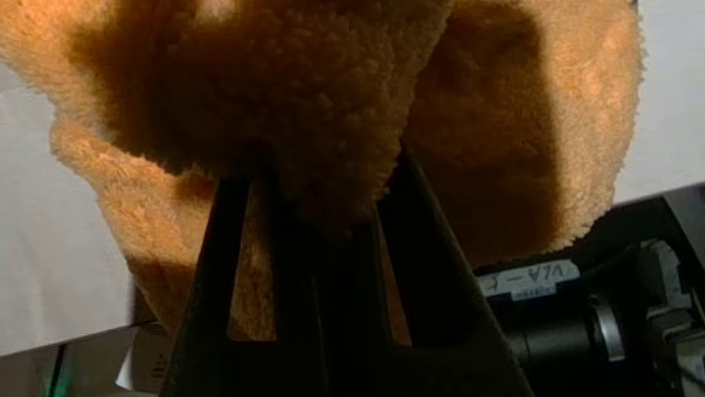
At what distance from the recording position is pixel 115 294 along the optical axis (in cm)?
21.1

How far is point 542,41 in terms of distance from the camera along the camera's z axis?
13.7cm

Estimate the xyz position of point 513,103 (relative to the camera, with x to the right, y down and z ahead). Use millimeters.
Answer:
(27, -16, 138)

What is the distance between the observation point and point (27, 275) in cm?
20.9

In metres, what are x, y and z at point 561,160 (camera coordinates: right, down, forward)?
(0.035, -0.007, 0.142)

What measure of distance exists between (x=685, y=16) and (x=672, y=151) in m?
0.033

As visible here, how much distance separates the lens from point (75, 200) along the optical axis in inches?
8.07

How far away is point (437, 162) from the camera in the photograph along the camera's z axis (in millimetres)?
139

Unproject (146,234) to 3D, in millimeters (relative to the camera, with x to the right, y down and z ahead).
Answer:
(-37, 6, 138)

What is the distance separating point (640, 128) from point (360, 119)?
0.125 meters

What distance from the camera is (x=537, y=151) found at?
0.461 ft

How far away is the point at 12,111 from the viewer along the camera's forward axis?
0.653 ft

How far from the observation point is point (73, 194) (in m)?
0.205

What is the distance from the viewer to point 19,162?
202 millimetres
